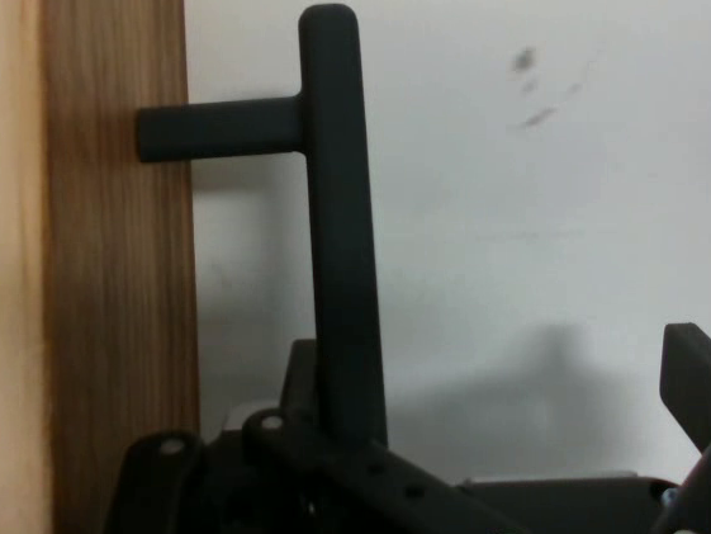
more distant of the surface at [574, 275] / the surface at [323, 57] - The surface at [574, 275]
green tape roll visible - False
